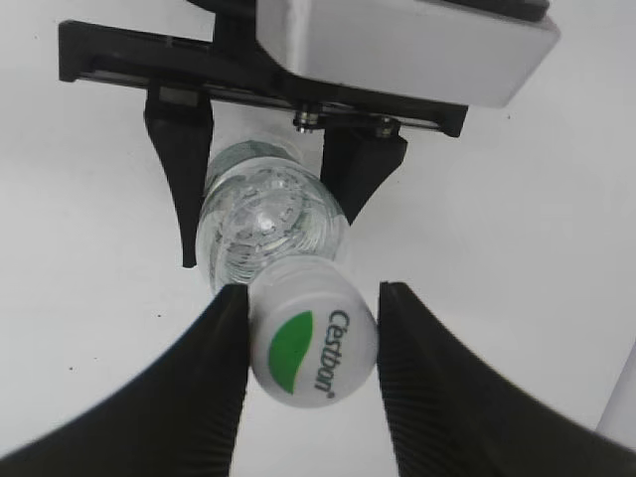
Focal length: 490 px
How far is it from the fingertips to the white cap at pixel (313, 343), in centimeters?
1.1 centimeters
